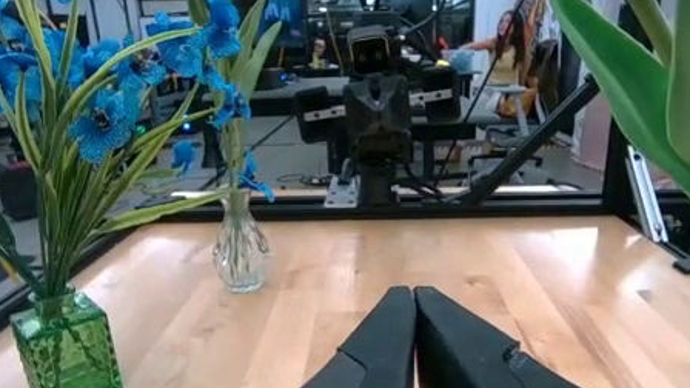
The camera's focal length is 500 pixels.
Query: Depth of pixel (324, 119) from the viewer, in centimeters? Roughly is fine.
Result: approx. 61 centimeters
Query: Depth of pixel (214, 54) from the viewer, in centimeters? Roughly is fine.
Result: approx. 31 centimeters
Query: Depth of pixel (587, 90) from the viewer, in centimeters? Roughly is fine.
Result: approx. 72 centimeters
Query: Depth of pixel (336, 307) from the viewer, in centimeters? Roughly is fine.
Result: approx. 52 centimeters
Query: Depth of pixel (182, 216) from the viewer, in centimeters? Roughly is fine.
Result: approx. 82 centimeters
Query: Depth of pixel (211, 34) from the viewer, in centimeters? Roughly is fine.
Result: approx. 31 centimeters
